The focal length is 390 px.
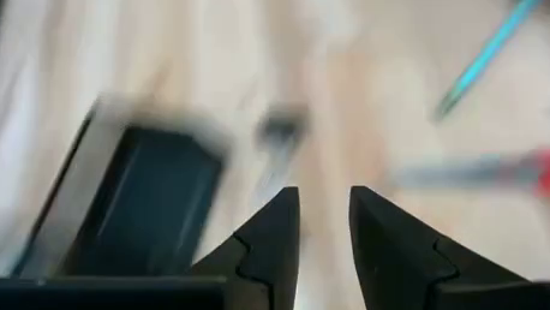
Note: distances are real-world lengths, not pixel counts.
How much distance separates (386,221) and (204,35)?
0.330 meters

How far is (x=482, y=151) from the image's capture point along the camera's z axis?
266 mm

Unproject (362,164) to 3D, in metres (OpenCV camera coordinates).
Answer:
(0.065, 0.007, 0.288)

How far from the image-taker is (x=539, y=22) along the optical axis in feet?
0.929

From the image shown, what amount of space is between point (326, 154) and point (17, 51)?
0.373 m

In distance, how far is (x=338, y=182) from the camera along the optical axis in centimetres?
28.9

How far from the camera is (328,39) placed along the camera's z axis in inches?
13.06

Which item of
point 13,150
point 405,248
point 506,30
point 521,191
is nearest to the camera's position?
point 405,248

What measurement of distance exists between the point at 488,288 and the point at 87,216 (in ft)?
1.128

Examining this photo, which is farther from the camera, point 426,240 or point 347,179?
point 347,179

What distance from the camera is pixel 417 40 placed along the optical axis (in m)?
0.307

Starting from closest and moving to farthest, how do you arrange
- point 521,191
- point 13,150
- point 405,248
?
point 405,248
point 521,191
point 13,150

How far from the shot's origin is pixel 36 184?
1.206 ft

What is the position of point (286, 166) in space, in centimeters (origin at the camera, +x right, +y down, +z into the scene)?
(0.9, 0.9, 30.4)

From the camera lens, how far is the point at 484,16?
0.977 ft

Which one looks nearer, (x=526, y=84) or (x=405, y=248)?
(x=405, y=248)

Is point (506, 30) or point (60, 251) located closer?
point (506, 30)

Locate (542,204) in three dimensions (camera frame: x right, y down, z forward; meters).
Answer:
(0.174, 0.032, 0.245)

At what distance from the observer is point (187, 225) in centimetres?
30.5

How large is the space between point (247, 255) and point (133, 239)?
0.272m

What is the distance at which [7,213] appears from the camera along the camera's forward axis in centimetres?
36.6

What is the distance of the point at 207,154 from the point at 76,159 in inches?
5.12

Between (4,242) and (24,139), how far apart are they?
0.324 feet
